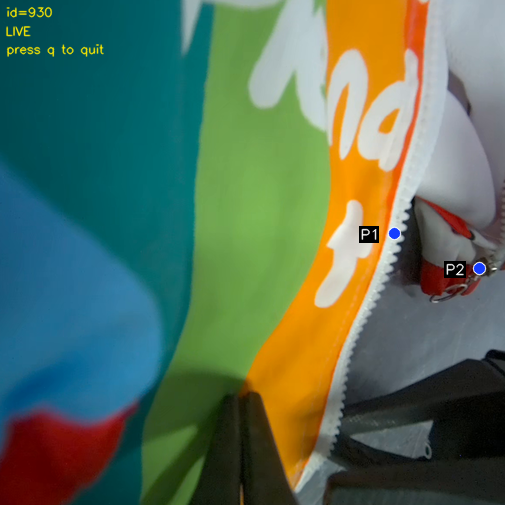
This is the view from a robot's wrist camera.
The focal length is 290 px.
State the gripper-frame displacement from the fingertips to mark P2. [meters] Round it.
I'd say 0.14 meters right, 0.00 meters up and 0.08 meters forward.
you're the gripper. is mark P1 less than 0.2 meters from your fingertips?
Yes
